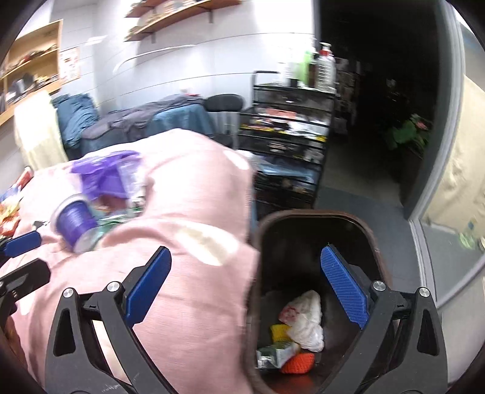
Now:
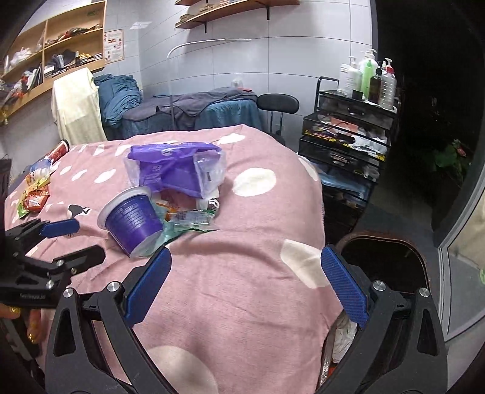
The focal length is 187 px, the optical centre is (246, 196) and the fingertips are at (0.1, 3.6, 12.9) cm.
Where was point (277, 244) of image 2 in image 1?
[171, 225]
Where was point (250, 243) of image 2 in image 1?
[151, 227]
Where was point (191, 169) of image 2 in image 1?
[118, 174]
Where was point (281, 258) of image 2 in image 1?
[175, 237]
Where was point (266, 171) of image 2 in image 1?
[183, 167]
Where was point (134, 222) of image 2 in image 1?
[73, 222]
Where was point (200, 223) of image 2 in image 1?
[121, 217]
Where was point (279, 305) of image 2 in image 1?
[172, 278]
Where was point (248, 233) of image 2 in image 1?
[152, 219]
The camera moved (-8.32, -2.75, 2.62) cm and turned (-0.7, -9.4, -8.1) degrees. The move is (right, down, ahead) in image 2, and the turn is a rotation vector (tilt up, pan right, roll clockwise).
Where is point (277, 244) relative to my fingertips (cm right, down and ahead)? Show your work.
Match in image 1: (171, 225)
Lens distortion: too large to triangulate
Depth ≈ 18.1 cm
Right of the camera ≈ 3.2 cm
Down from the camera ≈ 4.8 cm
From the fingertips = (right, down, depth) − fingertips = (3.2, 4.8, 18.1) − (0.1, 3.6, 12.9) = (3.1, 1.2, 5.2) cm
Between the fingers? no
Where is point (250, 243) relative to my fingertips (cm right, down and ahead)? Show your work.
Match in image 1: (151, 227)
Lens distortion: too large to triangulate
Depth ≈ 18.0 cm
Right of the camera ≈ 0.5 cm
Down from the camera ≈ 4.7 cm
From the fingertips = (right, down, depth) − fingertips = (0.5, 4.7, 18.0) − (0.1, 3.6, 12.9) = (0.4, 1.1, 5.1) cm
Between the fingers? no
